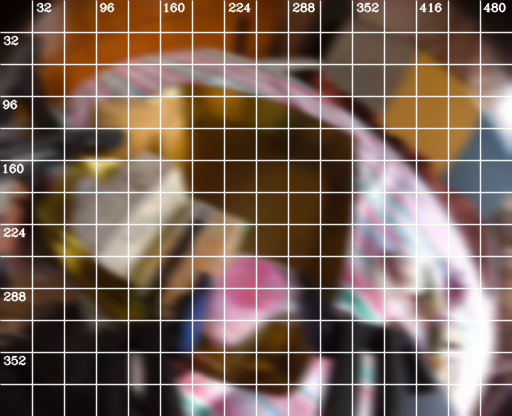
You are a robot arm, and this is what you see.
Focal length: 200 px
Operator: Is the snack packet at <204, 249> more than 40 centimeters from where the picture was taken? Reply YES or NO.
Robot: NO.
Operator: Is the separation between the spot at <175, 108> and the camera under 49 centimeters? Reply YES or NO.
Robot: YES.
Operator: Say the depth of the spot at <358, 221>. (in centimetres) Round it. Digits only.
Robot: 21
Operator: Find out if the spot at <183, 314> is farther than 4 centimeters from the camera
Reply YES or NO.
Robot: YES.
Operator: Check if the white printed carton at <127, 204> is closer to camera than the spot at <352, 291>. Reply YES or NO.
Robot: YES.
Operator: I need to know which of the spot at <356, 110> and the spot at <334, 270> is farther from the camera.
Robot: spot at <356, 110>
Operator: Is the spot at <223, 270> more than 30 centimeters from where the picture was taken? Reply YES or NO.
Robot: NO.
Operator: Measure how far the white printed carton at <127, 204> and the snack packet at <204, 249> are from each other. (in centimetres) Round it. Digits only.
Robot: 7
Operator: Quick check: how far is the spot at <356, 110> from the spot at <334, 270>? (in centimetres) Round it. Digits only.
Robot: 49
